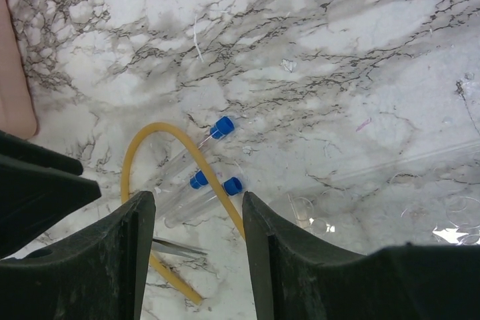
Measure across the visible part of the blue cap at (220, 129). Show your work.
Physical size ≈ 1.8 cm
Edges: (212, 135), (231, 121)
Size in the image = sqrt((231 - 212)^2 + (135 - 121)^2) = 24 px
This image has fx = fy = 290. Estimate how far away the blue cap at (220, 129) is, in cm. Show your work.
Distance = focal length * physical size / size in the image = 290 * 1.8 / 24 = 21.8 cm
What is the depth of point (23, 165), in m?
0.177
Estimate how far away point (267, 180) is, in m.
0.222
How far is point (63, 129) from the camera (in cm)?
34.7
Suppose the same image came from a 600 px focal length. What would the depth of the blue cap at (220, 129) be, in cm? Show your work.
Distance = focal length * physical size / size in the image = 600 * 1.8 / 24 = 45.0 cm
